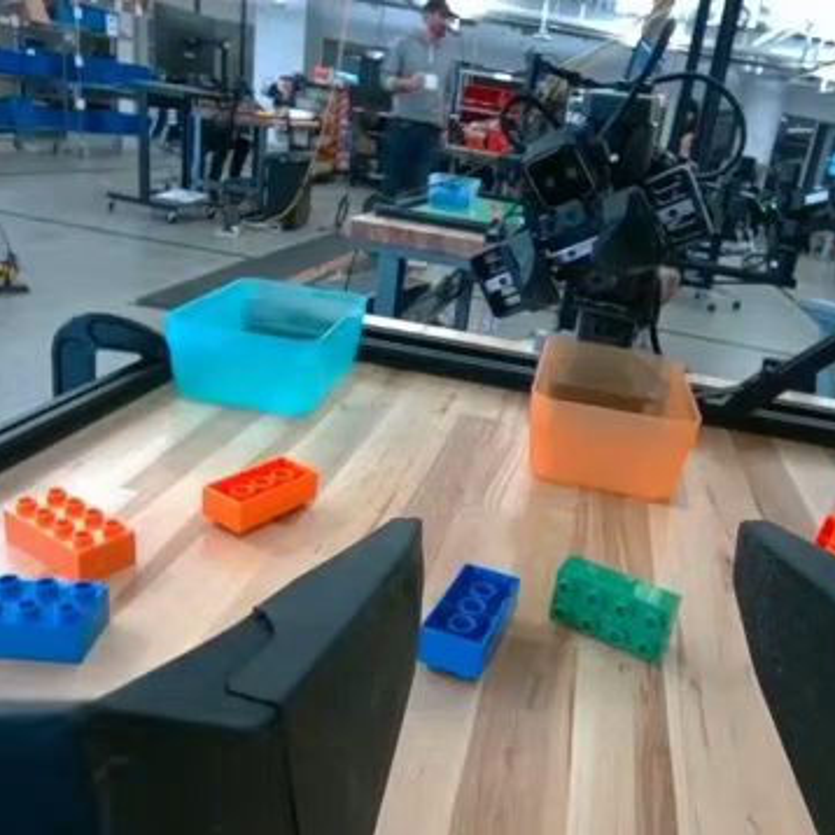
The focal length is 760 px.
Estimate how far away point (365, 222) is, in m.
1.79
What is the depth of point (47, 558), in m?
0.38
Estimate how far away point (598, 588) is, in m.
0.40
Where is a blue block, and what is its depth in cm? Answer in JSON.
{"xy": [3, 616], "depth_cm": 32.0}
